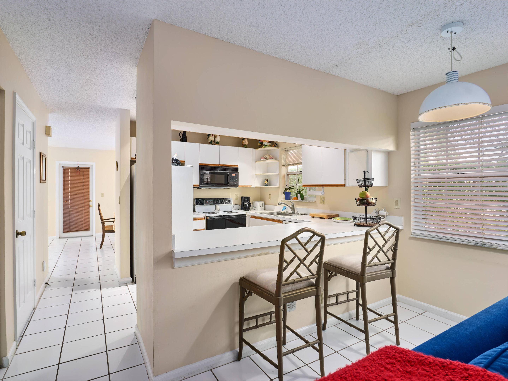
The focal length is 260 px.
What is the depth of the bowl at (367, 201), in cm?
315.4
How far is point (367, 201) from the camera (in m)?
3.10
